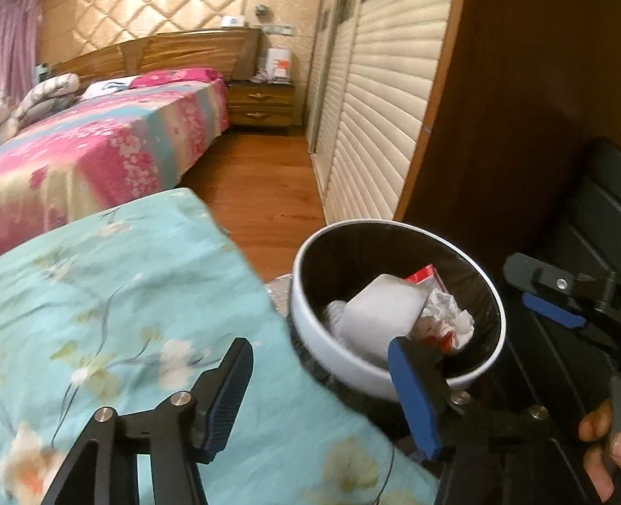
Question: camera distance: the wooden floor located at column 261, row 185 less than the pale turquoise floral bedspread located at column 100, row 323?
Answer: no

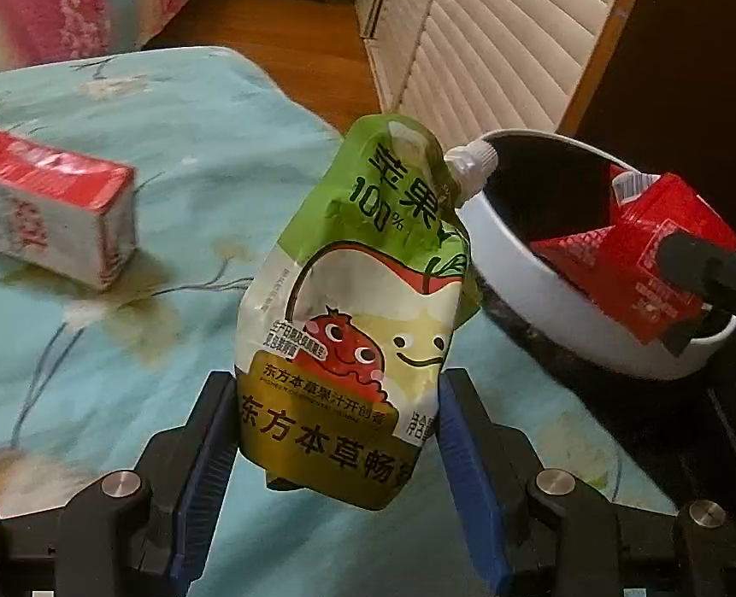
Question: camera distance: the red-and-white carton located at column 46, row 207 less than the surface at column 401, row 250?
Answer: no

